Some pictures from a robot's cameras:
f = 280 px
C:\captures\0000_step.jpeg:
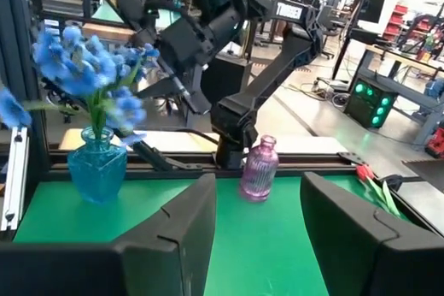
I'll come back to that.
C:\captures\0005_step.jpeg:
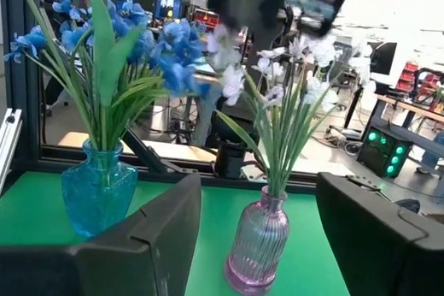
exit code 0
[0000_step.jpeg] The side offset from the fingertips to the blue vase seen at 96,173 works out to 0.212 m left.
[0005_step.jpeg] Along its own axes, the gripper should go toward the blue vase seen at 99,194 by 0.163 m left and 0.116 m down.
